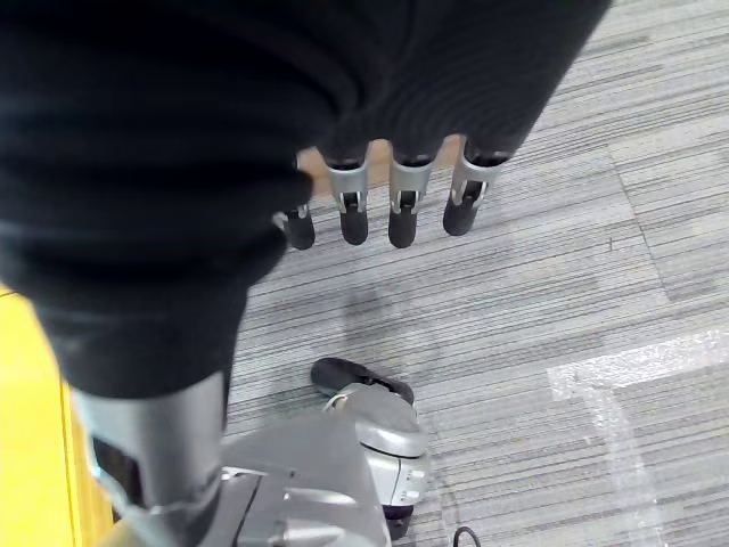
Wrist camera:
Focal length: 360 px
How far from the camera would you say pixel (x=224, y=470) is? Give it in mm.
Close to 182 mm.
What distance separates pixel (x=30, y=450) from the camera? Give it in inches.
Its depth is about 17.0 in.
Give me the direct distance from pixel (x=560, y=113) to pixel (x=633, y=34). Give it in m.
About 0.172 m apart.
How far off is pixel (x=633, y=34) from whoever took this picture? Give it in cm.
I'd estimate 56.6 cm.
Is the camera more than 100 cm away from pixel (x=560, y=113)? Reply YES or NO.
NO
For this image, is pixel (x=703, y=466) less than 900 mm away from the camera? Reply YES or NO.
YES
